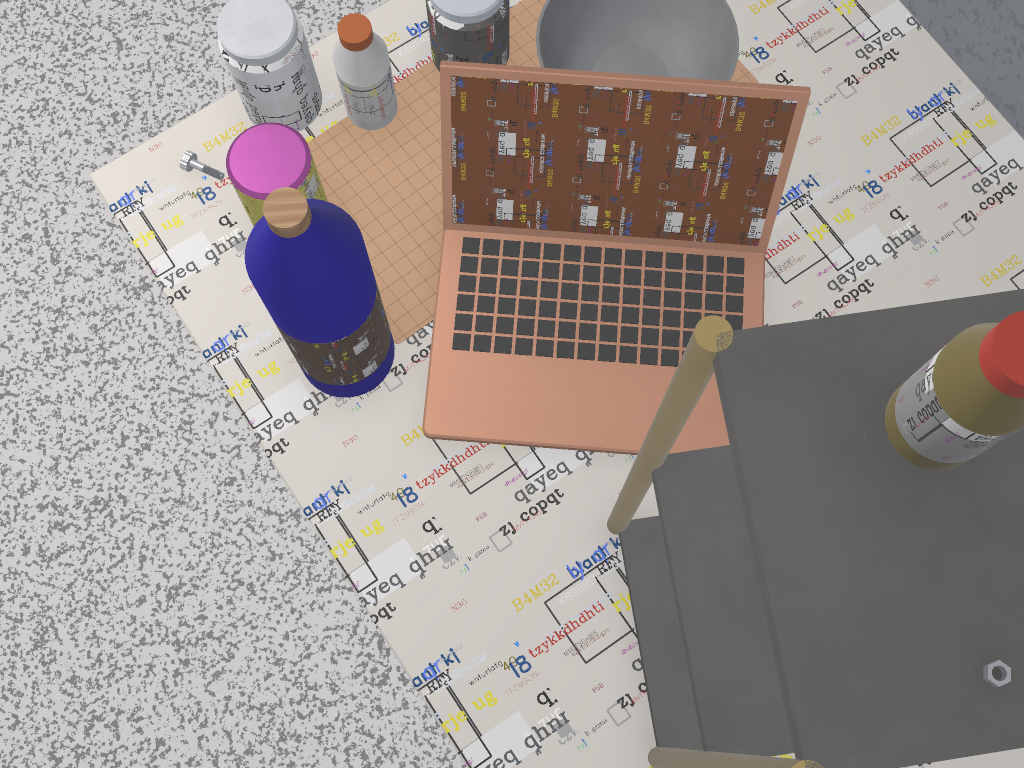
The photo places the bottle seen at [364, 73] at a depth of 1059 millimeters.
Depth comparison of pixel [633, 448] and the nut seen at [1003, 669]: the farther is pixel [633, 448].
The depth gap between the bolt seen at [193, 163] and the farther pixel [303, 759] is 482 millimeters.
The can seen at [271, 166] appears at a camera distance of 1021 millimeters.
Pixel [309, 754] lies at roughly 1613 millimeters from the camera.
